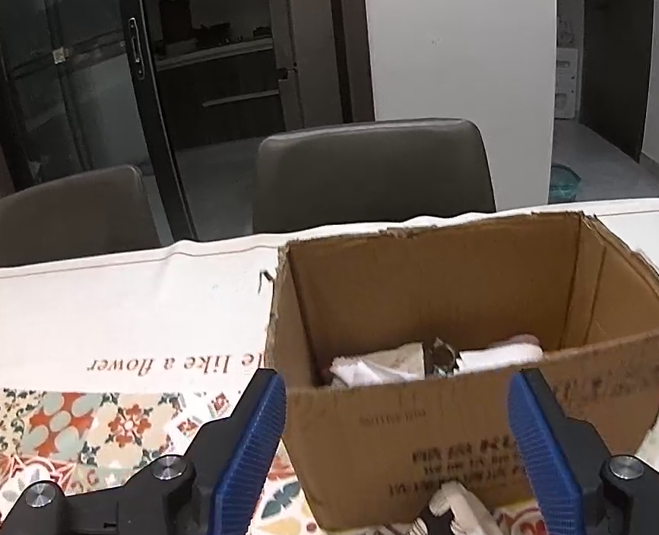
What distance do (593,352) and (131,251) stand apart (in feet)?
2.31

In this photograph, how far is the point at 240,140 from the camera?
132.27 inches

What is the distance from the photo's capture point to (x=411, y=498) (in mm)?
264

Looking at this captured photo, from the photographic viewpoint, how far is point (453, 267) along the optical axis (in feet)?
1.12

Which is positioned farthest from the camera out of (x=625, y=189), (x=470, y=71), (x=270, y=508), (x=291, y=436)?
(x=625, y=189)

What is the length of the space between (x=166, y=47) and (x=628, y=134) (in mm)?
3484

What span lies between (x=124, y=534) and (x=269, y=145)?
0.70m

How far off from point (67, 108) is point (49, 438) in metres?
1.51

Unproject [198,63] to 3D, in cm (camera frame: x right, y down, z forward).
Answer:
(-98.9, -145.8, 308.3)

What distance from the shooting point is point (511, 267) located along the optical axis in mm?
341

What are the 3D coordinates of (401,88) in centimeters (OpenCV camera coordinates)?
(20.9, -54.4, 133.7)

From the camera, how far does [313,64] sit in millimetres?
1475

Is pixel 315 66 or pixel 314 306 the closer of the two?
pixel 314 306

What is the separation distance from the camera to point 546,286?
35.0 centimetres

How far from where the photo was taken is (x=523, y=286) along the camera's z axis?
0.35 m

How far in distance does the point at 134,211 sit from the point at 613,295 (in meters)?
0.69

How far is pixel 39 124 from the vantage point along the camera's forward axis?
1.53 m

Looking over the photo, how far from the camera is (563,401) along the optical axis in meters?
0.22

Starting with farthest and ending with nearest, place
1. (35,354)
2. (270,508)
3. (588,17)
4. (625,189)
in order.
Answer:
(588,17) > (625,189) > (35,354) > (270,508)

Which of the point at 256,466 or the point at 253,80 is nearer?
the point at 256,466

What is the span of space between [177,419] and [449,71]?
4.125 ft

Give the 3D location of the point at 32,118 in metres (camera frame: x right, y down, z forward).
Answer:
(-1.204, -0.567, 1.520)

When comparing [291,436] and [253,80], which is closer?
[291,436]
